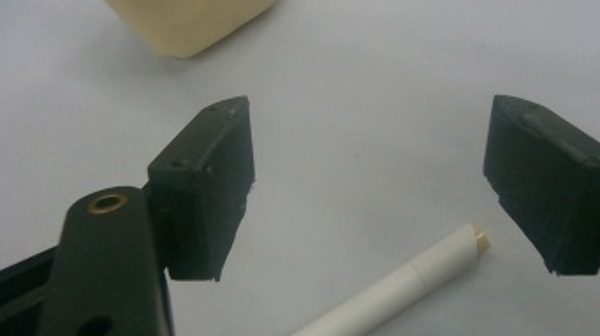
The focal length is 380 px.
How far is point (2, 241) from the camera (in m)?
0.17
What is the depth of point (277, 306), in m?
0.14
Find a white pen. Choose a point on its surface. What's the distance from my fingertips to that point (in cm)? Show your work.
Where the fingertips would meet: pixel (372, 154), depth ~ 11.2 cm
White pen: pixel (393, 287), depth ~ 13.6 cm
Forward = object depth - fingertip depth = 13.6 - 11.2 = 2.4 cm
Right of the fingertips ~ 0.9 cm
Down from the fingertips ~ 4.9 cm
Straight-line distance = sqrt(forward**2 + right**2 + down**2) = sqrt(2.4**2 + 0.9**2 + 4.9**2) = 5.5 cm
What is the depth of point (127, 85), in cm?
20.9
